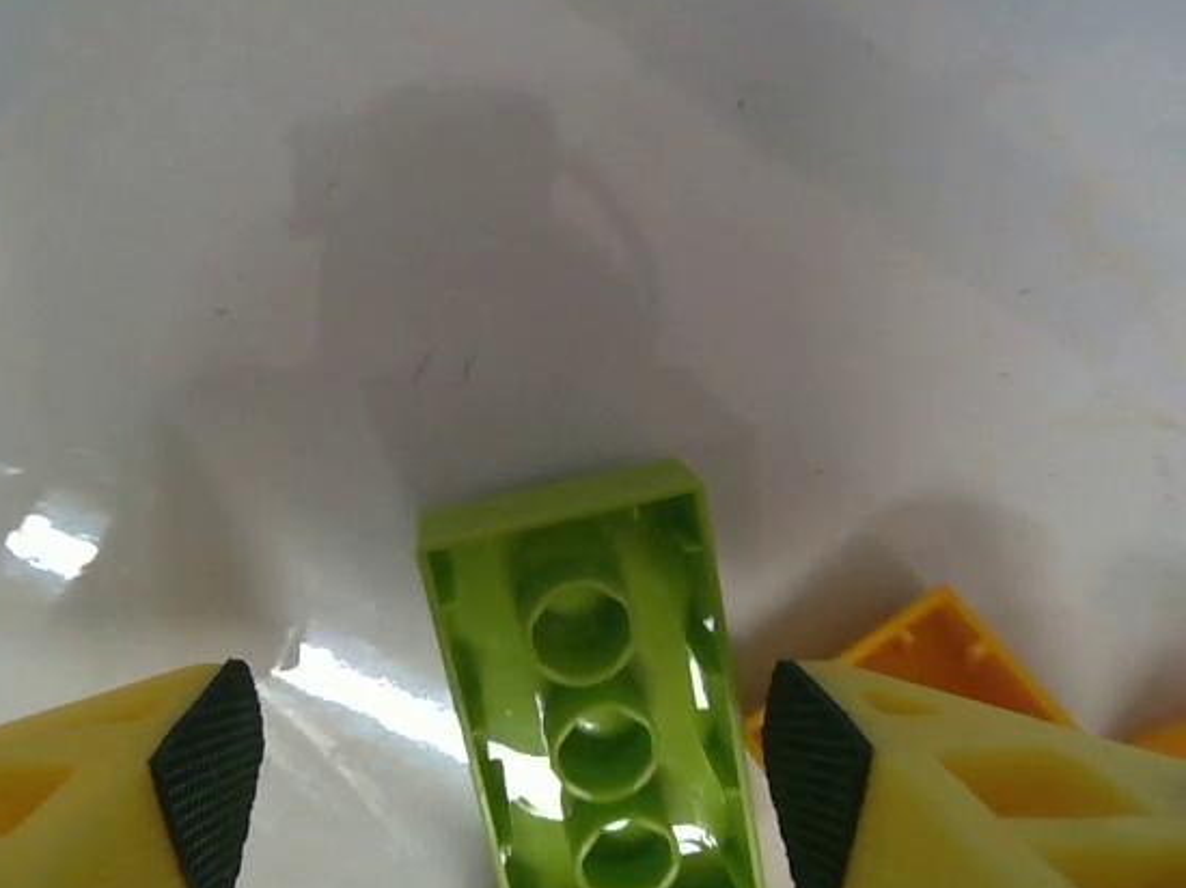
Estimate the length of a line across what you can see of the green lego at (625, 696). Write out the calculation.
True size ≈ 3.2 cm
Edge pixels: (461, 723), (732, 680)
Size in pixels = √((732 − 461)² + (723 − 680)²) = 274 px
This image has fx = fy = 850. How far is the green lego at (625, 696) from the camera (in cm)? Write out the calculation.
Distance from the camera = focal length × true size / size in pixels = 850 × 3.2 / 274 = 9.9 cm
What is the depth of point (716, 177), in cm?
9.7
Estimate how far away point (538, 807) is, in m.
0.106
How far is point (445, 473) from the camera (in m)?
0.102
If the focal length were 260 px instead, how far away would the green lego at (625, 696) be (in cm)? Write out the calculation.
Distance from the camera = focal length × true size / size in pixels = 260 × 3.2 / 274 = 3.0 cm
